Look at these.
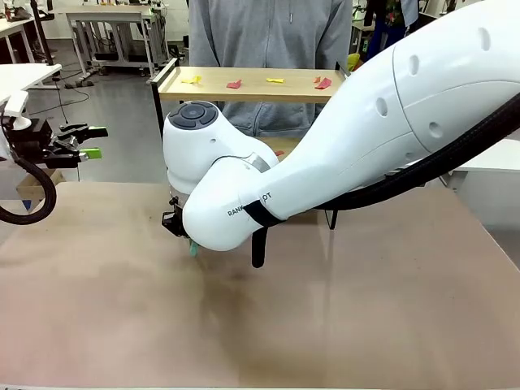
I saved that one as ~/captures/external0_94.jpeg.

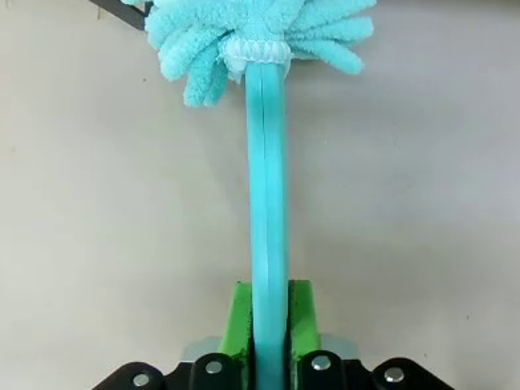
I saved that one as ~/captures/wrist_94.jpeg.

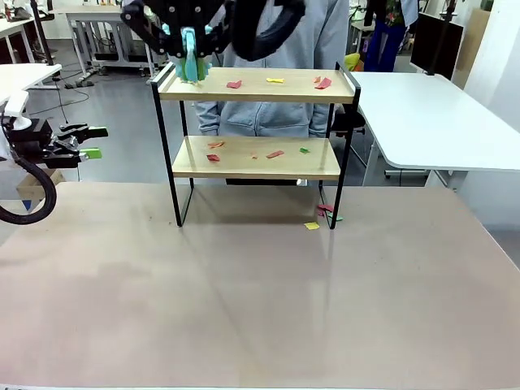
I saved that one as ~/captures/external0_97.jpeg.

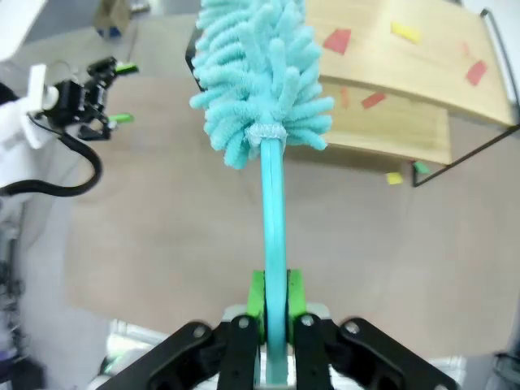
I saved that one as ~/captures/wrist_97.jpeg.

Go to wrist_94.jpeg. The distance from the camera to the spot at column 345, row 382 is ten centimetres.
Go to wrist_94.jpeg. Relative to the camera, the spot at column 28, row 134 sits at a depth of twenty-two centimetres.
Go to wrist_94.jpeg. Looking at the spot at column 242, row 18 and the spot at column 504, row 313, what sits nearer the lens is the spot at column 242, row 18.
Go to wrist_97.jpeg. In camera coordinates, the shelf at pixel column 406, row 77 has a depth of twenty-seven centimetres.
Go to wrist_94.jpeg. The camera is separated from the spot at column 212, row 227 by twenty-one centimetres.
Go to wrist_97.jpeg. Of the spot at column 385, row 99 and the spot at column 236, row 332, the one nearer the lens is the spot at column 236, row 332.
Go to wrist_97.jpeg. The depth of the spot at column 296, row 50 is twelve centimetres.
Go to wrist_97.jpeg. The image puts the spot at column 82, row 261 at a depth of sixty centimetres.
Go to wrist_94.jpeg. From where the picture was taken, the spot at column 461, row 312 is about twenty centimetres away.
